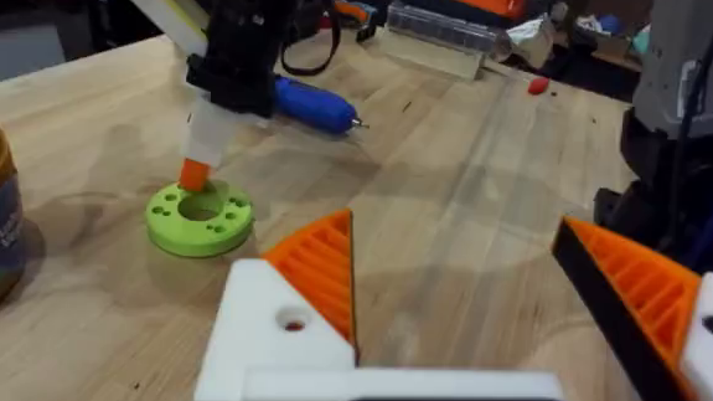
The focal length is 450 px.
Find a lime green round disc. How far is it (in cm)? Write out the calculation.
Pixel: (199, 222)
Edges: (147, 222), (252, 216)
Size in pixels = √((252 − 147)² + (222 − 216)²) = 105 px
Real size ≈ 8.5 cm
Depth = focal length × real size ÷ size in pixels = 450 × 8.5 ÷ 105 = 36.4 cm
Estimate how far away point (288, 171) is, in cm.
49.7
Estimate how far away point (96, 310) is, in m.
0.320
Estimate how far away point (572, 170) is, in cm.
60.4
